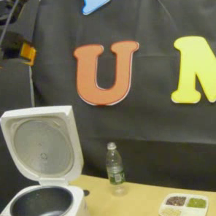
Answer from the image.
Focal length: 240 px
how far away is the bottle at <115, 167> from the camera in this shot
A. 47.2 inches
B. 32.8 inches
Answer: B. 32.8 inches
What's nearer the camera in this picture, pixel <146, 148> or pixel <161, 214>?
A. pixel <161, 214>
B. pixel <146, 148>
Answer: A. pixel <161, 214>
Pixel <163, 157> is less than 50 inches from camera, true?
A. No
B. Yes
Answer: B. Yes
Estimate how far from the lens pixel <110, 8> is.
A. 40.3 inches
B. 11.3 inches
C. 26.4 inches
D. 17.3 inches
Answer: A. 40.3 inches
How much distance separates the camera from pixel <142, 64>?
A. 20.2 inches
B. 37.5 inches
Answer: B. 37.5 inches
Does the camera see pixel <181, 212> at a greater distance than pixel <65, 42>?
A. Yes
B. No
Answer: B. No
